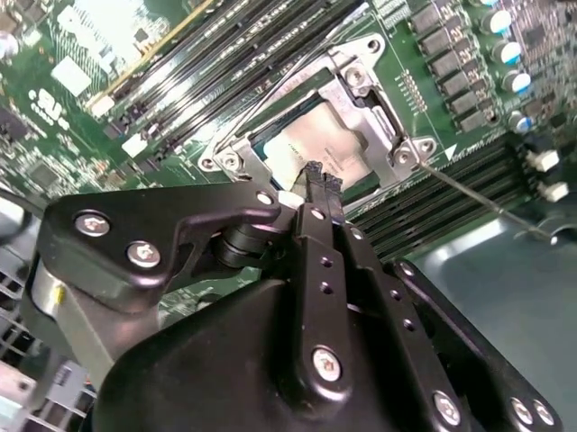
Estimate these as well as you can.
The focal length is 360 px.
From where this photo was taken, how far away is the spot at pixel x=87, y=28?
[1] 4.0 in [2] 2.8 in [3] 5.8 in [4] 2.0 in

3

Depth-wise, the spot at pixel x=205, y=90 or the spot at pixel x=146, y=286: which comes first?
[1] the spot at pixel x=146, y=286 [2] the spot at pixel x=205, y=90

1

Tell me if the spot at pixel x=28, y=81 is nearer to the camera than 5 in.
[1] No [2] Yes

1

Estimate depth: the spot at pixel x=93, y=62.
[1] 2.9 in [2] 6.1 in

2

